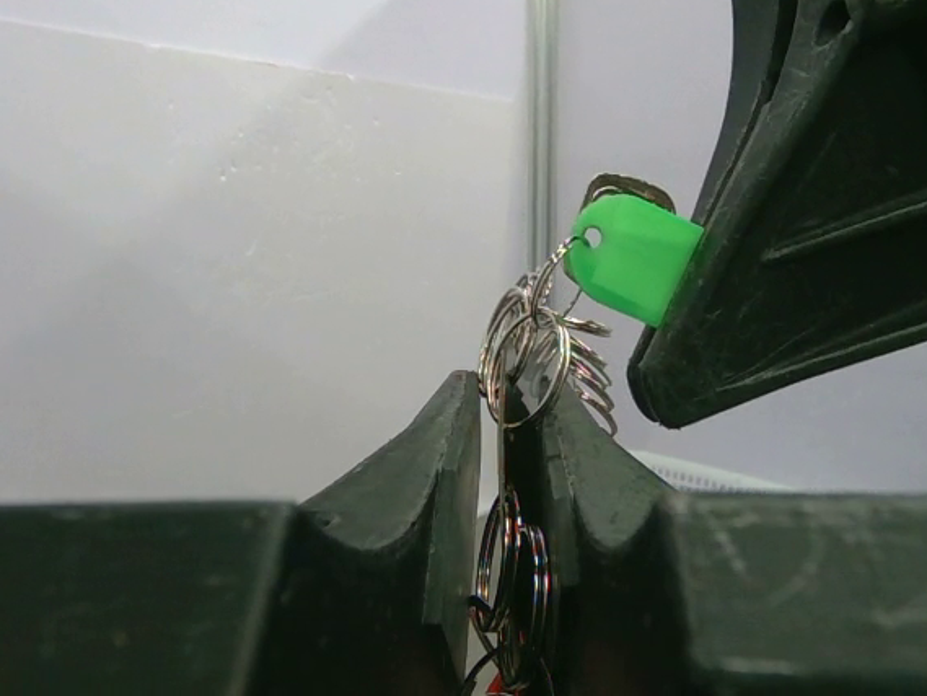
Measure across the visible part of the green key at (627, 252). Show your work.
Real size ≈ 2.1 cm
Edge pixels: (604, 303), (650, 202)
Size in pixels = √((650 - 604)² + (303 - 202)²) = 111 px
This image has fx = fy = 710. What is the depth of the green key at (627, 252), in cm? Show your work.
Distance from the camera = focal length · real size / size in pixels = 710 · 2.1 / 111 = 13.4 cm
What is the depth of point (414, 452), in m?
0.10
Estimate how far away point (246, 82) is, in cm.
72.4
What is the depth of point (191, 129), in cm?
69.2
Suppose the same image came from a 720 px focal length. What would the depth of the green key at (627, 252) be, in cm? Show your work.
Distance from the camera = focal length · real size / size in pixels = 720 · 2.1 / 111 = 13.6 cm
